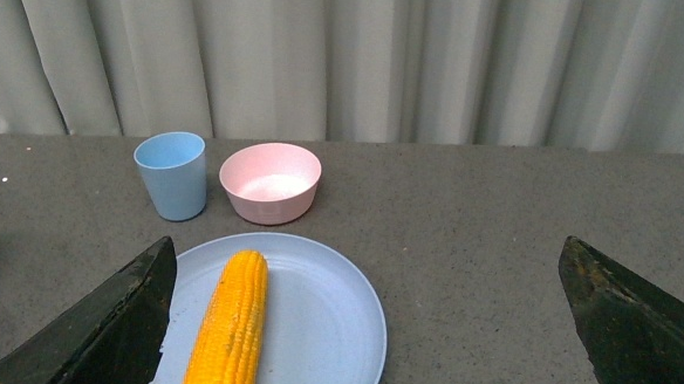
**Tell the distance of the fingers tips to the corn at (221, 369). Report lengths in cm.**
The corn at (221, 369) is 27.3 cm away.

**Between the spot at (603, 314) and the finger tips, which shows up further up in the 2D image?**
In the 2D image, the finger tips appear further up.

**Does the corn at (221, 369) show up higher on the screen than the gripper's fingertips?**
No.

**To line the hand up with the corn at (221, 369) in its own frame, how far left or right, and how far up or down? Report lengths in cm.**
Move 7.7 cm left and 23.0 cm down.

